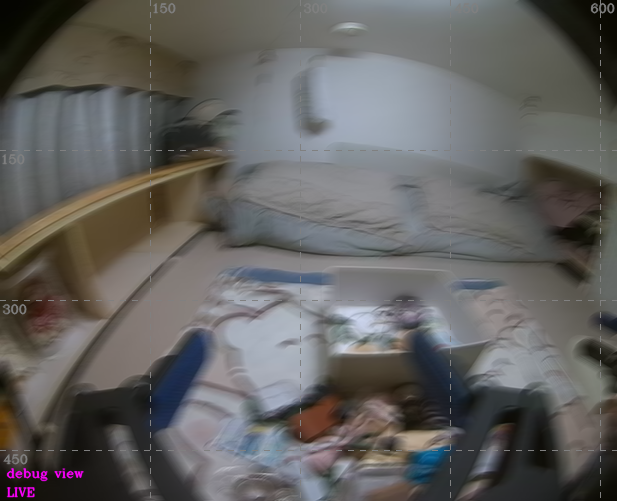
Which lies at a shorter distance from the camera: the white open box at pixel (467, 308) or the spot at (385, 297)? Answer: The white open box at pixel (467, 308)
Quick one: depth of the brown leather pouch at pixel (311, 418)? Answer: ~29 cm
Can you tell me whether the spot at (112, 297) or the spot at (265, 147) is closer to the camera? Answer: The spot at (112, 297)
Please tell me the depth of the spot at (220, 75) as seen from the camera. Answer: ~95 cm
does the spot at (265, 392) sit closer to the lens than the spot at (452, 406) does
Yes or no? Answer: No
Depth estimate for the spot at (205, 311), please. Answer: ~50 cm
